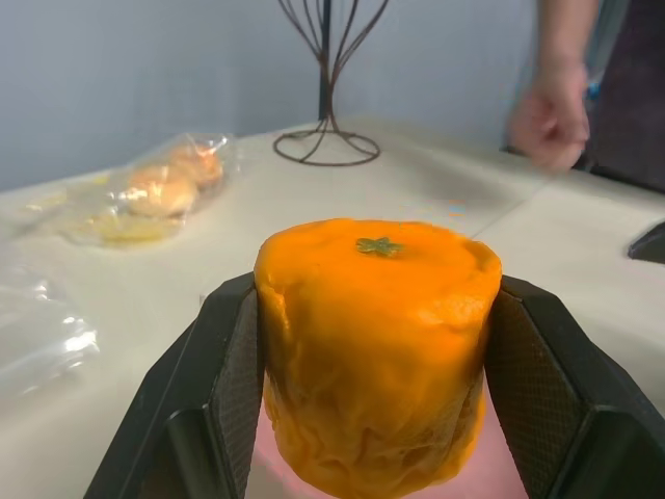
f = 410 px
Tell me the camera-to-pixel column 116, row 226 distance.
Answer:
Approximately 372 mm
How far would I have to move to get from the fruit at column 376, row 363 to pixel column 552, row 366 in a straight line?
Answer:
Approximately 28 mm
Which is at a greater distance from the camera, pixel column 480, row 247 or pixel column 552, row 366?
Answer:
Pixel column 480, row 247
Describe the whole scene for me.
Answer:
A dark two-jaw gripper is holding a soft-looking orange object with a small green star-shaped mark on top, above something pink. Behind it is a pale table with a clear plastic bag of round orange items and a wire stand. A person's blurry hand is at the upper right, and the wall behind is bluish grey.
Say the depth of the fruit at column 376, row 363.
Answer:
Approximately 70 mm
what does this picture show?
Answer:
A gripper squeezing a bright orange, fruit-like object over a light-coloured table, with a wire stand, plastic bags and a person's hand in the background.
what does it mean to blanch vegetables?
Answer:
Boil briefly, then cool in ice water.
